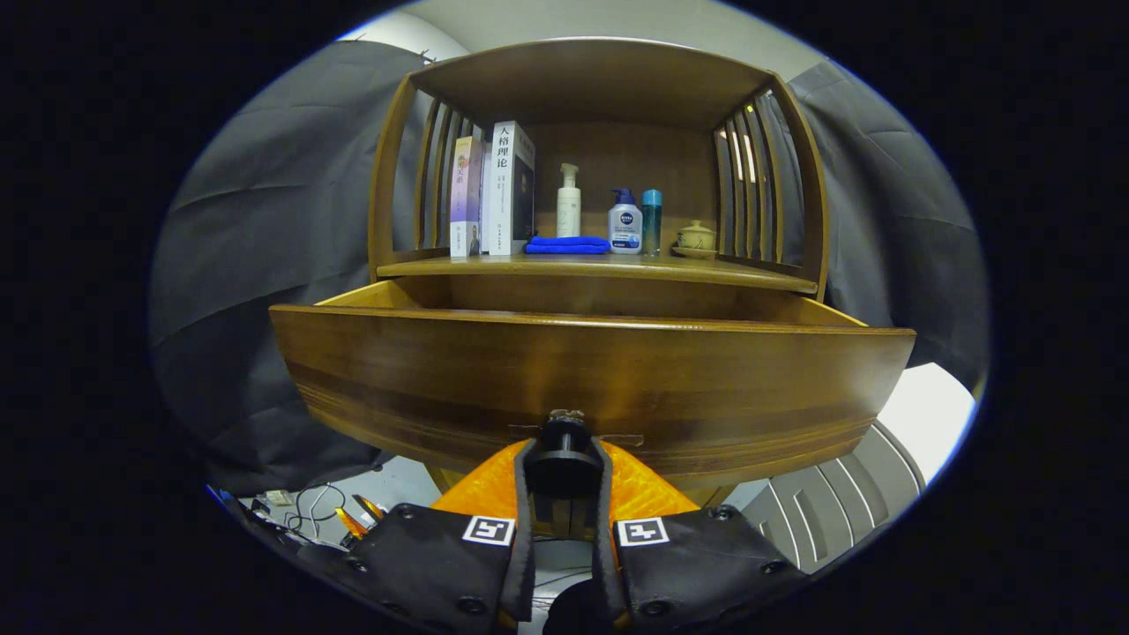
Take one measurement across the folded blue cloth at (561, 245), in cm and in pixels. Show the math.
Physical size ≈ 13.3 cm
Opposite edges: (527, 245), (610, 245)
Apparent size = 610 - 527 = 83 px
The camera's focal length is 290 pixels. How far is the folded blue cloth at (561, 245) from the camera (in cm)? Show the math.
Distance from the camera = focal length · physical size / apparent size = 290 · 13.3 / 83 = 46.5 cm
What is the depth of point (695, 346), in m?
0.129
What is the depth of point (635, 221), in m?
0.464
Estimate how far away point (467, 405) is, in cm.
15.2
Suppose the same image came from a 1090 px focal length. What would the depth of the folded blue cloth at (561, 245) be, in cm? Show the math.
Distance from the camera = focal length · physical size / apparent size = 1090 · 13.3 / 83 = 174.7 cm
